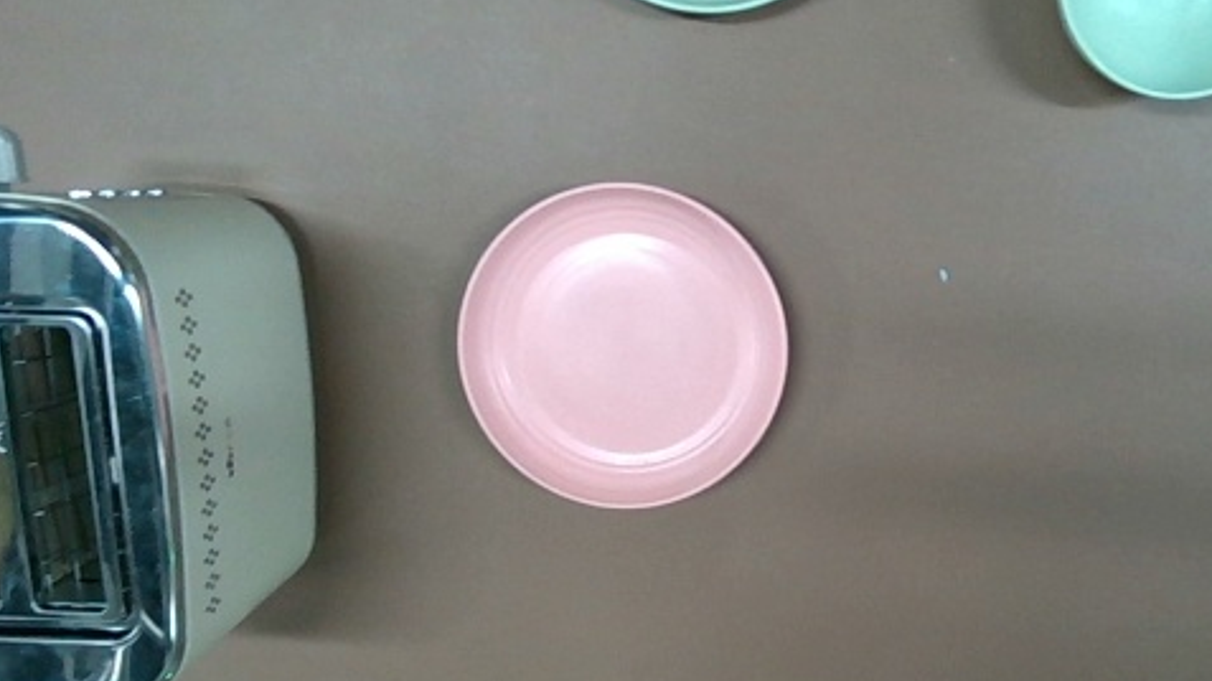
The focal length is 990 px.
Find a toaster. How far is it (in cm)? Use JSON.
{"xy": [120, 323], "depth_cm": 43.9}
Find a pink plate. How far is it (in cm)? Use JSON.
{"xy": [623, 349], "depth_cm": 61.2}
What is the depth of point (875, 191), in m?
0.591
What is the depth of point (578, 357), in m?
0.614
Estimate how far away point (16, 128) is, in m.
0.595
